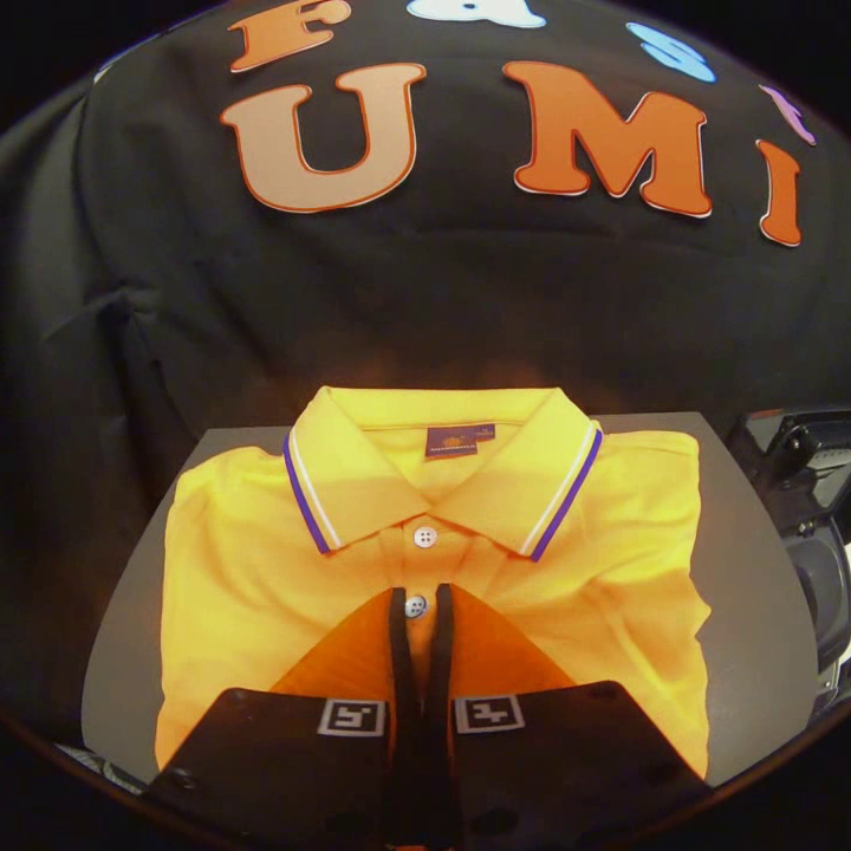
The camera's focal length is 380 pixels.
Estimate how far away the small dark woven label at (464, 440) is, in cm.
22.7
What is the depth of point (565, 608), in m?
0.13
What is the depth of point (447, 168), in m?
0.42
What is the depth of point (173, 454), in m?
0.57
